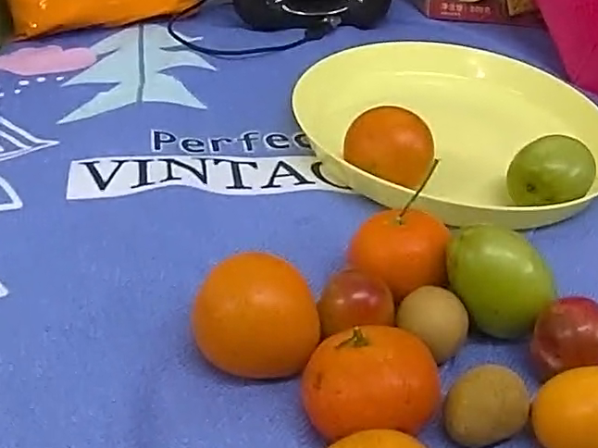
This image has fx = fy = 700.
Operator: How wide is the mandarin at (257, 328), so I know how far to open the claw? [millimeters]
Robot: 41 mm.
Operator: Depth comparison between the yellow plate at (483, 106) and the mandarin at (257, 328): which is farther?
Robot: The yellow plate.
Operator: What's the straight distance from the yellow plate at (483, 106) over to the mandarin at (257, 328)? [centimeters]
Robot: 25.9 cm.
